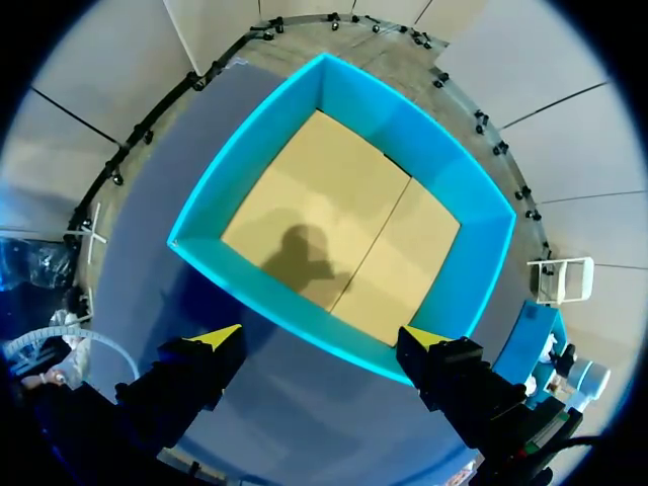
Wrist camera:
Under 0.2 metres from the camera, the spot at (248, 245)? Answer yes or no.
no

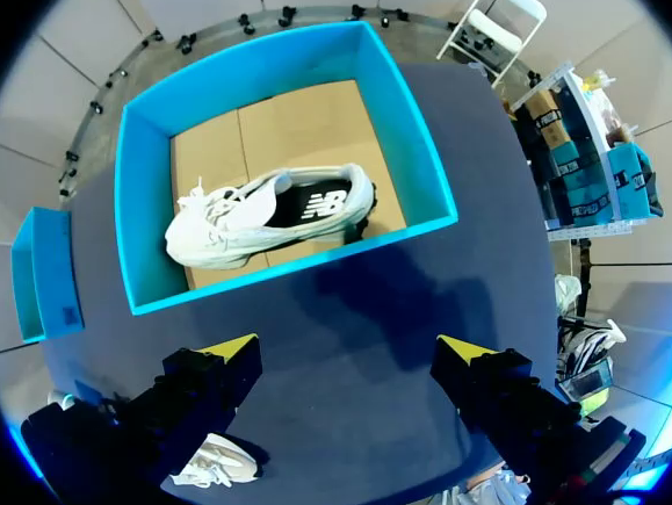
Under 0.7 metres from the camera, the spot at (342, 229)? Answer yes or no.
yes

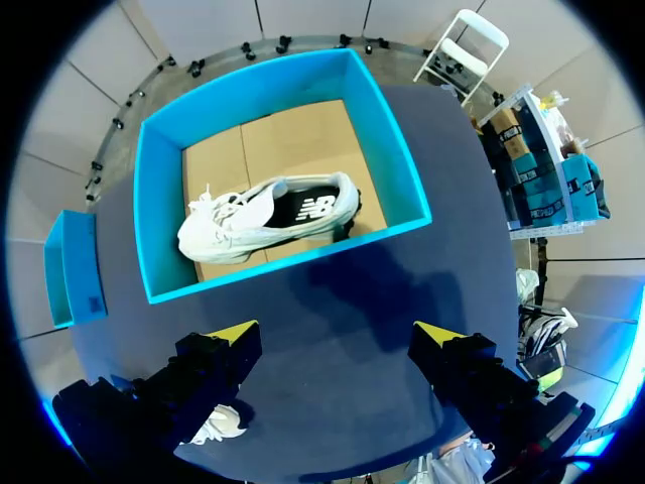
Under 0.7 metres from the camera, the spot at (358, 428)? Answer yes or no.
yes

